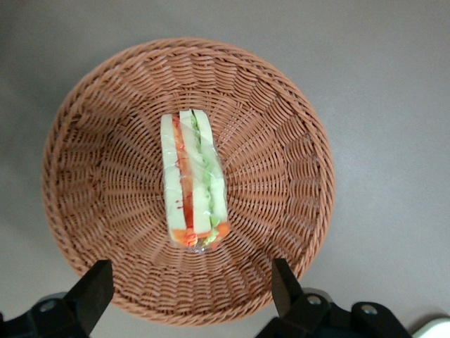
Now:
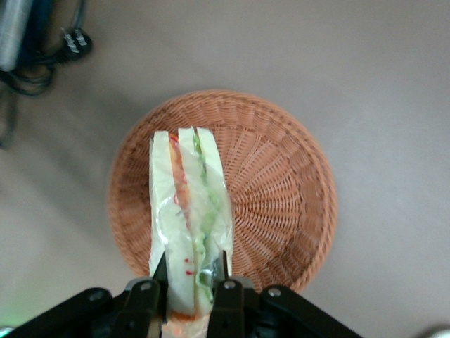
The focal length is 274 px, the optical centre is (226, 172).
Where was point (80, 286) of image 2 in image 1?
[9, 300]
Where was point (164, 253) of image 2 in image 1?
moved
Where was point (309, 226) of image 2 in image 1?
[300, 211]
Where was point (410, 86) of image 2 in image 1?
[410, 48]
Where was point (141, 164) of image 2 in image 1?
[90, 136]
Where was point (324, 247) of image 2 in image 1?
[320, 235]
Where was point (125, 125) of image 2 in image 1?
[68, 89]
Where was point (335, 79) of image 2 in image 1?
[329, 38]
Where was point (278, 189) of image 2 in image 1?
[262, 168]
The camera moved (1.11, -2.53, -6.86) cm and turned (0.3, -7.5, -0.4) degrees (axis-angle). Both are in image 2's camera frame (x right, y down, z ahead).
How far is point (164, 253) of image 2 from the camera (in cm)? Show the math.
In image 1: it moved, so can't triangulate
Depth ≈ 13.5 cm
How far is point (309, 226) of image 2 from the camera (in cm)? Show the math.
In image 1: (300, 211)
Lens distortion: small
Without the rotation = (300, 211) rotated by (-0.3, 7.5, 0.4) degrees = (340, 215)
Shift in x = 340 - 309 = 31 px
Pixels from centre = 340 - 226 = 114 px
Depth = (focal length · move right - pixels from centre · move ahead) / shift = (274 · 1.11 - 114 · (-6.86)) / 31 = (304.14 - (-782.04)) / 31 = 1086.18 / 31 = 35.0 cm
